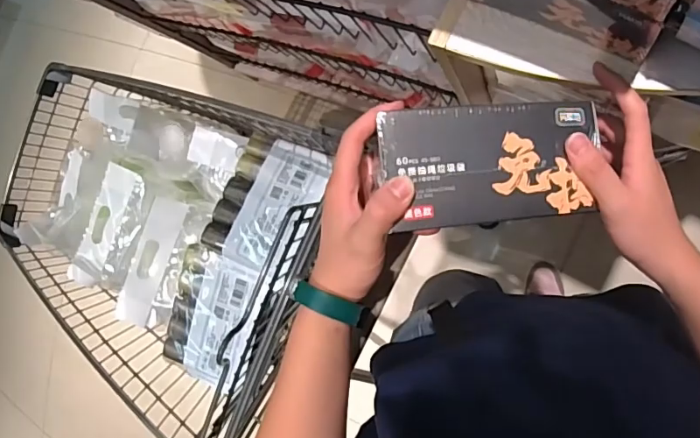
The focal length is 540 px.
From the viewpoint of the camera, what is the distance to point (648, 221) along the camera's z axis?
0.342 metres

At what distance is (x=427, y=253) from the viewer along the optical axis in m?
1.373

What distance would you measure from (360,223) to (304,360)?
0.364 feet

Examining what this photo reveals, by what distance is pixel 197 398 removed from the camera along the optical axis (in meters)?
0.784

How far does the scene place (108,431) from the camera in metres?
1.547

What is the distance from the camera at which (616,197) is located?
34.9 cm

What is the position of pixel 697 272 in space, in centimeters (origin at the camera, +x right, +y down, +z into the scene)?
(24.8, 3.1, 32.9)

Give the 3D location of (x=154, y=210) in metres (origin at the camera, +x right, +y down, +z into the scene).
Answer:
(-0.314, -0.023, 0.828)

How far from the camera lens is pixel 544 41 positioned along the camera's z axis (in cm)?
38.6

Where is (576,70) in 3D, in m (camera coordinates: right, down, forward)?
(0.168, -0.120, 0.378)

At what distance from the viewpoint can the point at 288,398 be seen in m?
0.383

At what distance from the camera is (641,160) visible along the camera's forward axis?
350mm

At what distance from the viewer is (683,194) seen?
1.119 meters
